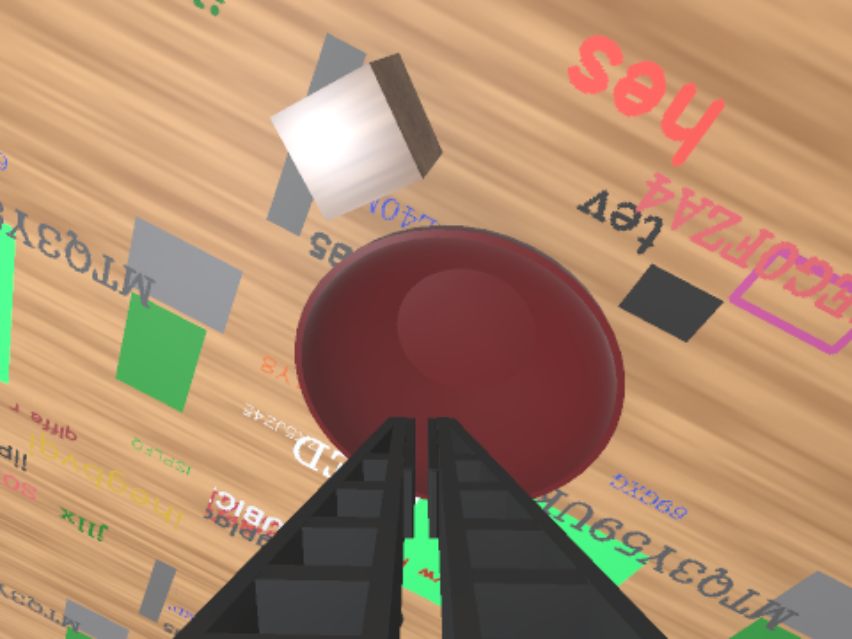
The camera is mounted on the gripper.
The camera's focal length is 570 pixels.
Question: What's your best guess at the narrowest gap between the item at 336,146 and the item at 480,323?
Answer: Approx. 0.009 meters

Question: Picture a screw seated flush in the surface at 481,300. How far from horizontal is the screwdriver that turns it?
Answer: Approx. 90°

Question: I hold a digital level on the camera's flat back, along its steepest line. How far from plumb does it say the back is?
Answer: Approx. 59°

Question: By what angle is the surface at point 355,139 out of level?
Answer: Approx. 0°

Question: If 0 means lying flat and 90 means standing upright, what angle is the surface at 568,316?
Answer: Approx. 48°

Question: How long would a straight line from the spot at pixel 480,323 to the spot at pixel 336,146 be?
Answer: Approx. 0.074 meters

